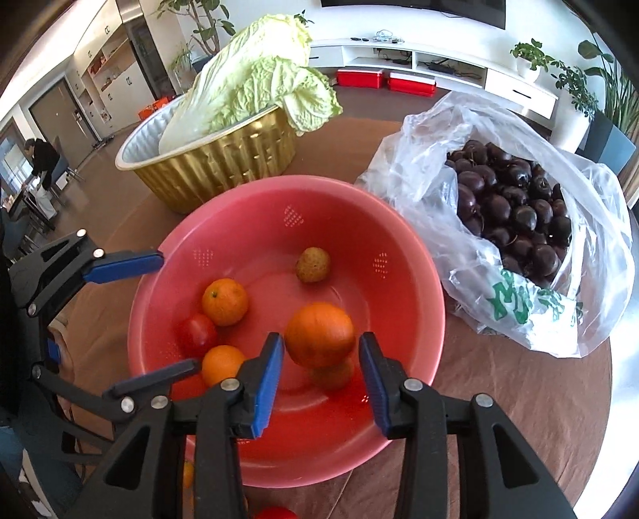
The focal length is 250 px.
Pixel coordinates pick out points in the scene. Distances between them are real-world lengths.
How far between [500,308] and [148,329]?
0.221 meters

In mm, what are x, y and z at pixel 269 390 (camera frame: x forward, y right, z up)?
(84, -19, -42)

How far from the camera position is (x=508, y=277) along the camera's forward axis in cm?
10.4

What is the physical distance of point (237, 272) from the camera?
0.196 meters

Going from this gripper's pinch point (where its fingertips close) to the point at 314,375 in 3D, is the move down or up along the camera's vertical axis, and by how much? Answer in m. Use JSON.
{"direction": "down", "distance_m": 0.023}

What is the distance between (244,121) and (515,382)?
29.5cm

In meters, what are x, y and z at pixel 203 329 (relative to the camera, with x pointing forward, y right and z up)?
(0.151, -0.079, -0.035)

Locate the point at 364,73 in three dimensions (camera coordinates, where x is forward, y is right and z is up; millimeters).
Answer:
(1335, 327, 1521)

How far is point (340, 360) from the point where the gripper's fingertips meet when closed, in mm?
15

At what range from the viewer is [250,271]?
19.8cm

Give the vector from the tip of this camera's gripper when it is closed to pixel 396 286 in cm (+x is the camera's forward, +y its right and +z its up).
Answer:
(0.9, 4.4, 3.1)

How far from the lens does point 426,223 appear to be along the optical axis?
0.132 m

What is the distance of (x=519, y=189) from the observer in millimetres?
162

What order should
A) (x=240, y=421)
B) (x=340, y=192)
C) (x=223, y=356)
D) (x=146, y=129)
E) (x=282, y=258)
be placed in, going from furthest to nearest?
(x=146, y=129) → (x=282, y=258) → (x=340, y=192) → (x=223, y=356) → (x=240, y=421)

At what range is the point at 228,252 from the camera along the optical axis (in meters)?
0.189

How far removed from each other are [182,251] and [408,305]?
0.160 metres

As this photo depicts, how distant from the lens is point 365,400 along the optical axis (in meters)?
0.117

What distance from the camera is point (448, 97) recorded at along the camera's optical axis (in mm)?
158

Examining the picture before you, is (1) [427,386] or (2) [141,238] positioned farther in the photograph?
(2) [141,238]

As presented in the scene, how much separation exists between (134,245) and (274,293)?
22.3 cm

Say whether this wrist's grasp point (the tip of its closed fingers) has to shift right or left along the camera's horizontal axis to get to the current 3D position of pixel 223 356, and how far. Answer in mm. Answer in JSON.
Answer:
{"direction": "left", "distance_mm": 60}

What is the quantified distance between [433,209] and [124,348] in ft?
0.964

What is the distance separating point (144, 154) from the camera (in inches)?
9.53

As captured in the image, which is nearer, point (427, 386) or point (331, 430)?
point (427, 386)

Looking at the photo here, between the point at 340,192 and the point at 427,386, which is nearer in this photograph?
the point at 427,386

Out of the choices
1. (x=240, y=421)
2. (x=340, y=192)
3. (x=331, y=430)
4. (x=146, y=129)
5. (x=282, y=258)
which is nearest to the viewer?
(x=240, y=421)

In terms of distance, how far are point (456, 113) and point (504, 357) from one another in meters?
0.211
